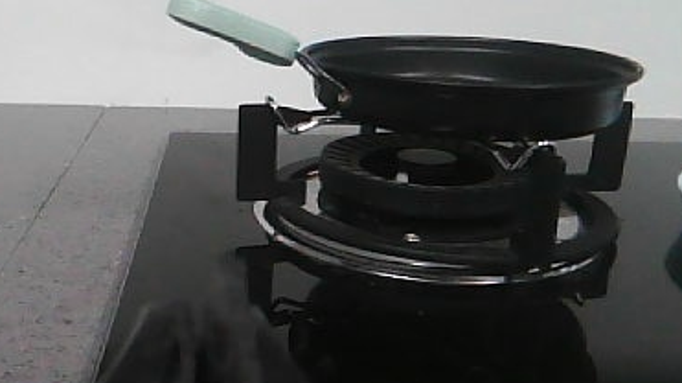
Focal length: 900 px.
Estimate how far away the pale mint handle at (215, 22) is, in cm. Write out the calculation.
Real size ≈ 6.4 cm
Edge pixels: (170, 4), (295, 54)
Size in the image = sqrt((295 - 170)^2 + (54 - 4)^2) = 135 px
Distance = focal length * real size / size in the image = 900 * 6.4 / 135 = 42.7 cm
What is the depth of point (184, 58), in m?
0.733
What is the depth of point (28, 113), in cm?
72.2
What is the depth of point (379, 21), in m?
0.719
